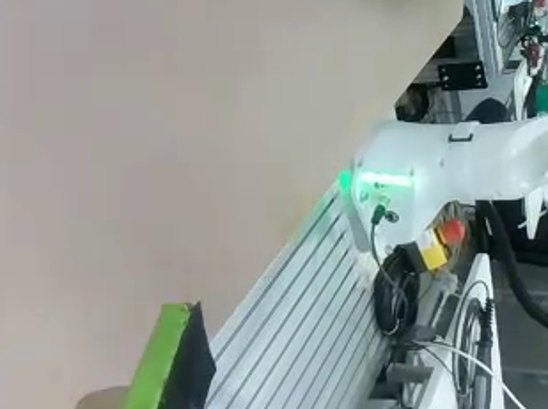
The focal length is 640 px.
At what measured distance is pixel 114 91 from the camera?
1.124 ft

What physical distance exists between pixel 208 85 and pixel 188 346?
0.990ft

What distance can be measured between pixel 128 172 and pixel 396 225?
0.646m

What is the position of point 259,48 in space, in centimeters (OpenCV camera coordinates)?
(-1.2, -11.3, 46.0)

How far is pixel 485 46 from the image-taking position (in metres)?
1.845

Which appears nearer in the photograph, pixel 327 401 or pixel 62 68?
pixel 62 68

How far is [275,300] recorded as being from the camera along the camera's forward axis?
0.762 metres

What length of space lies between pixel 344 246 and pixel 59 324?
64.2 cm

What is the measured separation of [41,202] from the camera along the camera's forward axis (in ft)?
1.003

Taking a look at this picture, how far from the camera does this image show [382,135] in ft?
2.970

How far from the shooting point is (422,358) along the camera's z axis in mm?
1087

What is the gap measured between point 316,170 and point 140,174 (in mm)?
210

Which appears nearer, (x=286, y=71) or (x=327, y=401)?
(x=286, y=71)

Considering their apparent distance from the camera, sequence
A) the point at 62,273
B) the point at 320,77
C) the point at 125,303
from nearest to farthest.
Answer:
1. the point at 62,273
2. the point at 125,303
3. the point at 320,77

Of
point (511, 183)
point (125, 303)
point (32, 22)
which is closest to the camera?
point (32, 22)

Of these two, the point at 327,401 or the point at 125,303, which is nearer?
the point at 125,303

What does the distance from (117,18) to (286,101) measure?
0.611ft

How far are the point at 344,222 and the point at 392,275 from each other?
208 millimetres

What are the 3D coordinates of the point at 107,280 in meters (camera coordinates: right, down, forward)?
(-0.092, 0.042, 0.346)

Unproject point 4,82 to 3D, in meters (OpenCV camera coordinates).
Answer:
(-0.128, -0.054, 0.281)

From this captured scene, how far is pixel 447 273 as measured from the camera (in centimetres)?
117.6

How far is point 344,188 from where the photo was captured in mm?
889

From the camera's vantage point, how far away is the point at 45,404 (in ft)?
1.006
